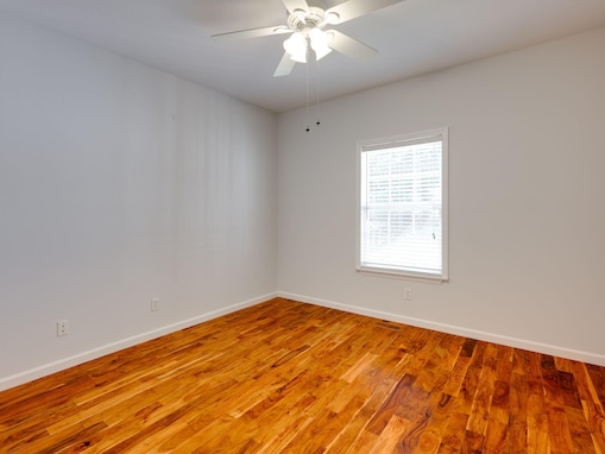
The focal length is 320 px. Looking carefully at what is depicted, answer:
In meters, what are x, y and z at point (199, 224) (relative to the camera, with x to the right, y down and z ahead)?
(-1.16, -0.04, 3.54)

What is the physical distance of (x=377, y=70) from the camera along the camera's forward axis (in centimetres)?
328

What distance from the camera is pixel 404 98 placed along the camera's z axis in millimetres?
3561

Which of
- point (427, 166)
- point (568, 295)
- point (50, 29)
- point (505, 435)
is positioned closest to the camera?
point (505, 435)

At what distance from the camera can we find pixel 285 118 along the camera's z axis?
4.53 metres

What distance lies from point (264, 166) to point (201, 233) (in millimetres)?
1383

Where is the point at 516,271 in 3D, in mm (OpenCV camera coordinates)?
(1891, 395, 3057)

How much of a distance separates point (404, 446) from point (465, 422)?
461mm

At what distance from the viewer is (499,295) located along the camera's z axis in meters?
3.14

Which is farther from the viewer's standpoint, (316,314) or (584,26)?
(316,314)

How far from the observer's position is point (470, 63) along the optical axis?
3.20 meters

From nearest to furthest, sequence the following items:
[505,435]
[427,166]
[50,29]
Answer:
[505,435] → [50,29] → [427,166]

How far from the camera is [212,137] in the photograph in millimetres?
3670

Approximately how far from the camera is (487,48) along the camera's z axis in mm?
2922

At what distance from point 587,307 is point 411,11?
268 cm

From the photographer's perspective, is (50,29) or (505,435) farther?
(50,29)

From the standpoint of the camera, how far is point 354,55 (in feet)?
7.57

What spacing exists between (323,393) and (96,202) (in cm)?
235

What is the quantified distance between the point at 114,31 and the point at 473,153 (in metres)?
3.29

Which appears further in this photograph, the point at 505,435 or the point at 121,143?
the point at 121,143

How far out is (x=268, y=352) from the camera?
2.83 metres

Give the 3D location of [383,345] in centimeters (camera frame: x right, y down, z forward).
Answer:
(73, 108, 306)

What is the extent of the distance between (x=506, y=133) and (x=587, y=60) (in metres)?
0.72
